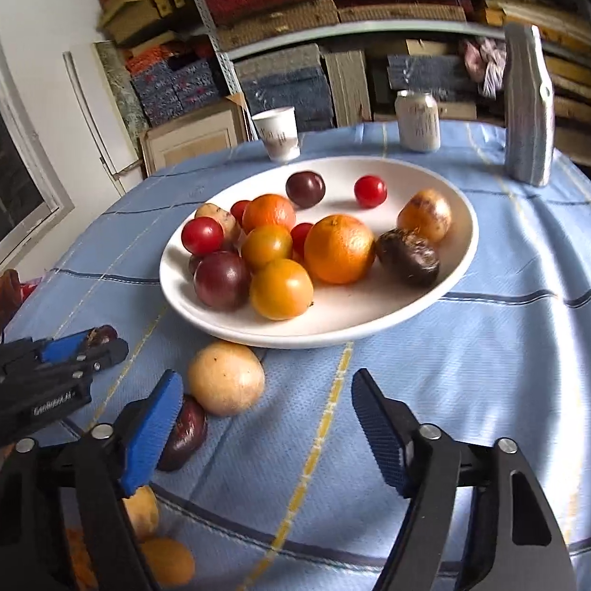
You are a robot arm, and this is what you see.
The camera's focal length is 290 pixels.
What horizontal direction, left or right, takes the paper cup near (278, 130) to the small red tomato near (370, 190) in this picture? Right.
The paper cup near (278, 130) stays put while the plate near (359, 309) is moved to it. Is that move closer to the camera or farther from the camera? Farther.
To bring the tan round fruit near (225, 373) over to the small red tomato near (370, 190), does the robot need to move it down or up in the image? Up.
